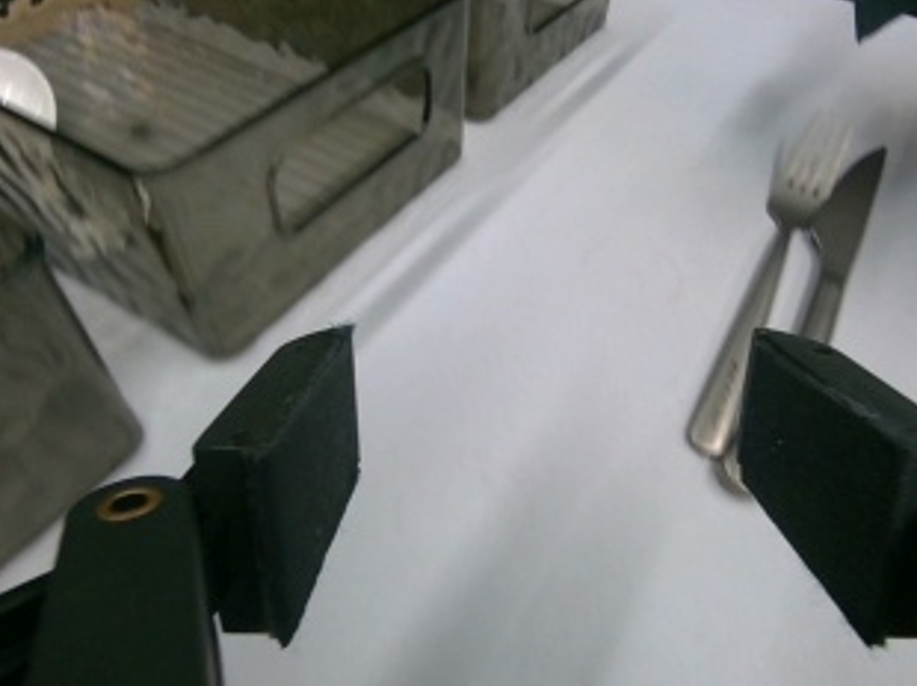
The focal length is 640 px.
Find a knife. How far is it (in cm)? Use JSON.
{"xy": [841, 223], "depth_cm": 28.2}
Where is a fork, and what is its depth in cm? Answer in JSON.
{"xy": [809, 164], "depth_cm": 31.1}
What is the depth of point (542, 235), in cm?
26.7
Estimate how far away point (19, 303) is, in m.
0.138
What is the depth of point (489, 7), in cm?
27.7
